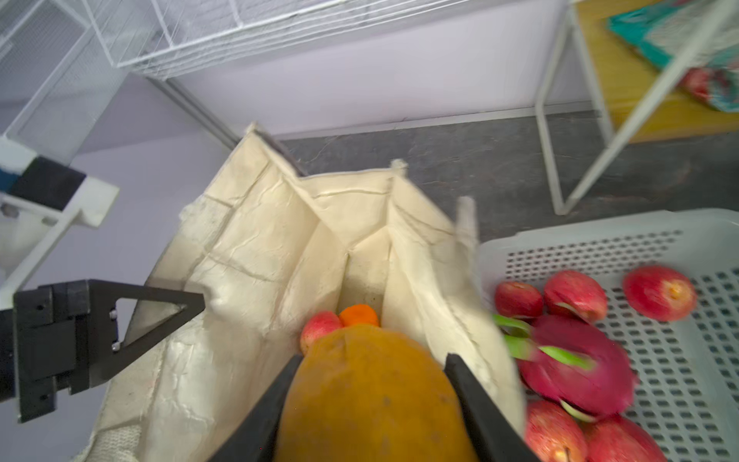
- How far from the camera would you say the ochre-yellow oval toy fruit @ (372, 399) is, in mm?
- 62 mm
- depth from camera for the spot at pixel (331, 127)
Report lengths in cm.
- 62.9 cm
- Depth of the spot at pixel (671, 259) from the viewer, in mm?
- 282 mm
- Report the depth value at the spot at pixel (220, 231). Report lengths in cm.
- 24.5 cm
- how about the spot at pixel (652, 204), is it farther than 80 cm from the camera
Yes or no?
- No
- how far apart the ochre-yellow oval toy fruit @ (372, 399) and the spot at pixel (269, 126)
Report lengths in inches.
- 28.2 in
